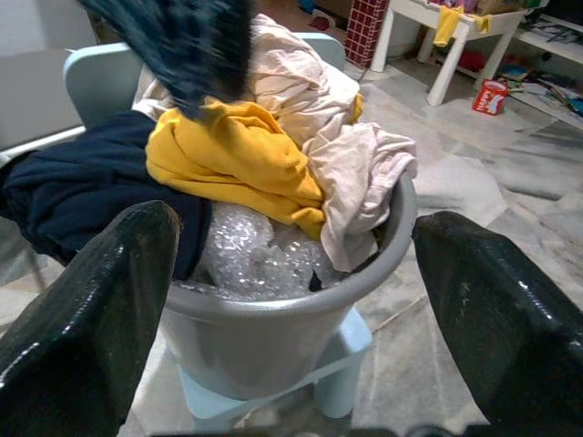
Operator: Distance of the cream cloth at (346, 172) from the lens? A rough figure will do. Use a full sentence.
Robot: The distance between the lens and the cream cloth at (346, 172) is 37cm.
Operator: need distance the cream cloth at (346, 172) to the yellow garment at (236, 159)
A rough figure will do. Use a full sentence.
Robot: The 3D distance between the cream cloth at (346, 172) and the yellow garment at (236, 159) comes to 13cm.
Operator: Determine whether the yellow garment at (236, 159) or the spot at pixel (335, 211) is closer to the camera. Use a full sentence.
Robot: Between the yellow garment at (236, 159) and the spot at pixel (335, 211), the one that comes first in depth is the yellow garment at (236, 159).
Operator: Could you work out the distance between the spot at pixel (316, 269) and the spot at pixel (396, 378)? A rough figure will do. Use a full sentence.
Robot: The real-world distance between the spot at pixel (316, 269) and the spot at pixel (396, 378) is approximately 64cm.
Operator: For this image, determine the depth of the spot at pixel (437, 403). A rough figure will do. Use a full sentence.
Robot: From the viewpoint of this photo, the spot at pixel (437, 403) is 82cm away.
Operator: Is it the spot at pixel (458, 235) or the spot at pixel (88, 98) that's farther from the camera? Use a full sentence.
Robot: Ranking the spot at pixel (458, 235) and the spot at pixel (88, 98) by depth, the farther comes out as the spot at pixel (88, 98).
